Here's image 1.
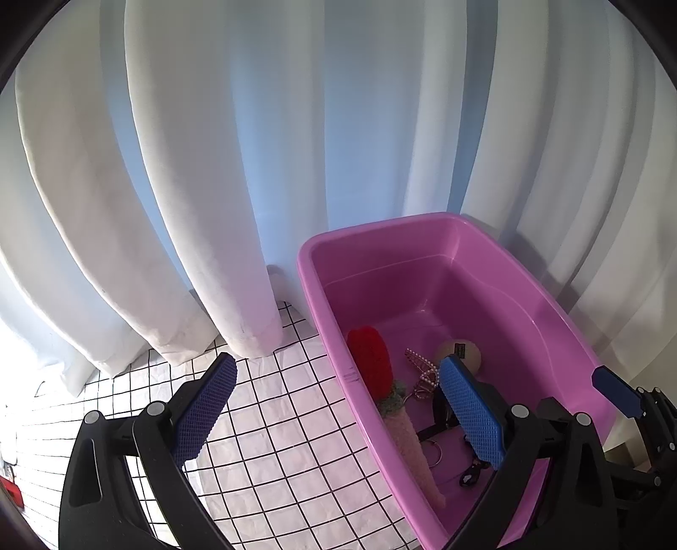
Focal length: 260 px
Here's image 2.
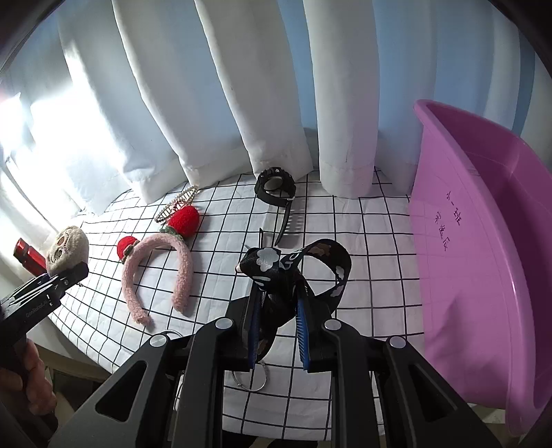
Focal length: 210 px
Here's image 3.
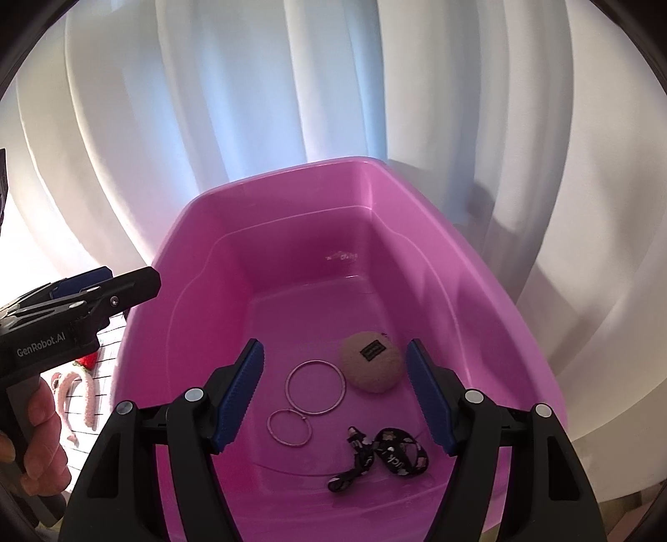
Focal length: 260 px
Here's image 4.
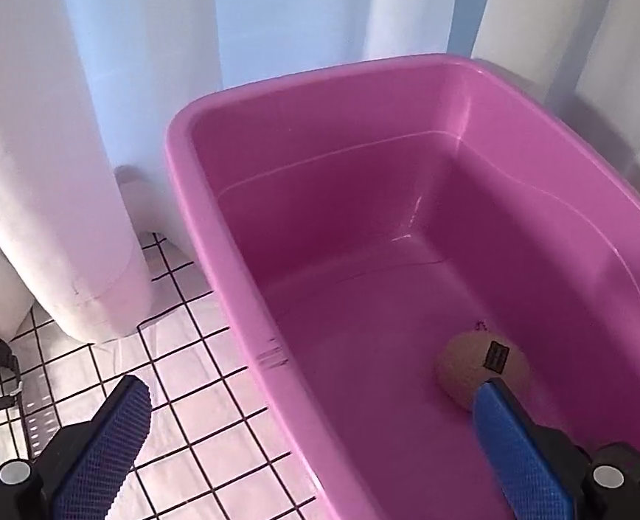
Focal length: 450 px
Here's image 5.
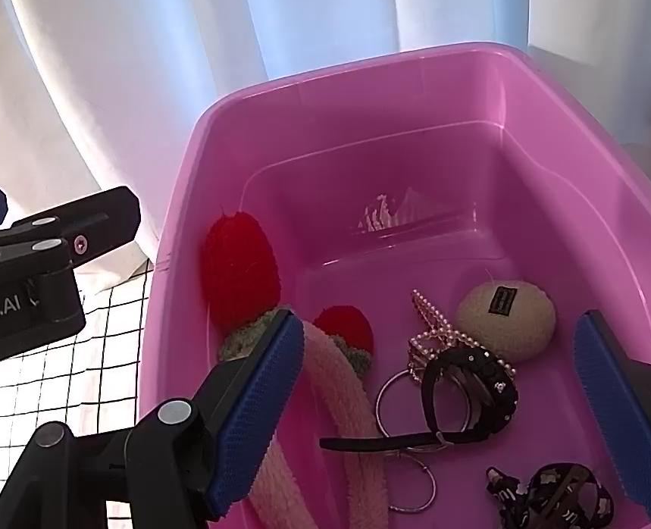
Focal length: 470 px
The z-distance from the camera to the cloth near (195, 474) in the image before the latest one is 29 centimetres.
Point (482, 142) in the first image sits 28 centimetres from the camera.
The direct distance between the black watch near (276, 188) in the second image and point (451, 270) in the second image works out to 30 centimetres.
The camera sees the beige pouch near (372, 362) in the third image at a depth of 26 centimetres.
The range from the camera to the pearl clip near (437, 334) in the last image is 35 centimetres.
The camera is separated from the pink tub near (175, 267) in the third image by 22 centimetres.
